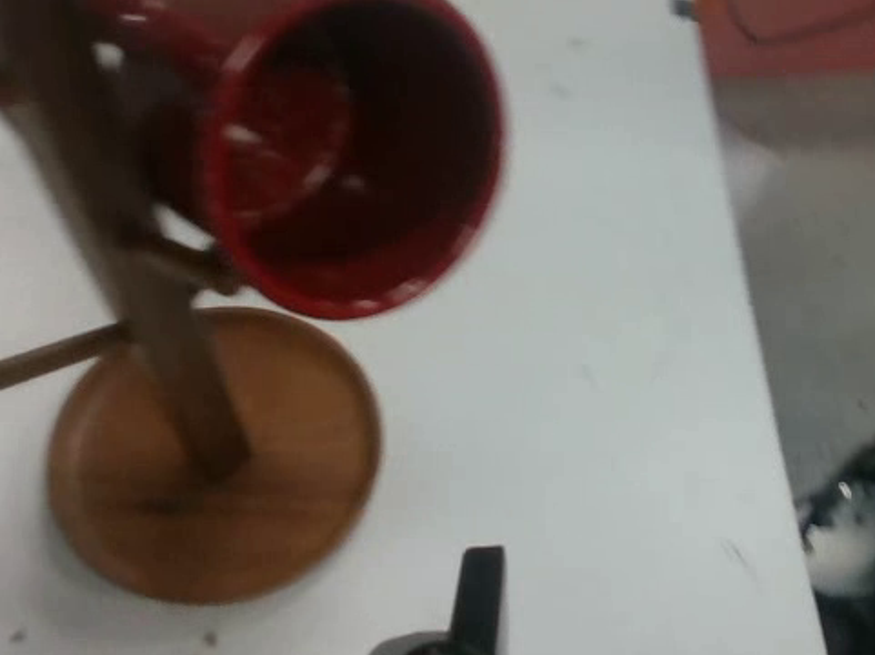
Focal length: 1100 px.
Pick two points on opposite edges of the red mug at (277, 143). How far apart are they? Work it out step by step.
Real size ≈ 10.9 cm
Opposite edges: (136, 138), (500, 151)
Apparent size = √((500 − 136)² + (151 − 138)²) = 364 px
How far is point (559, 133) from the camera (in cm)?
64.4
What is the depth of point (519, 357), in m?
0.571
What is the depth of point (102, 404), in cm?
52.6
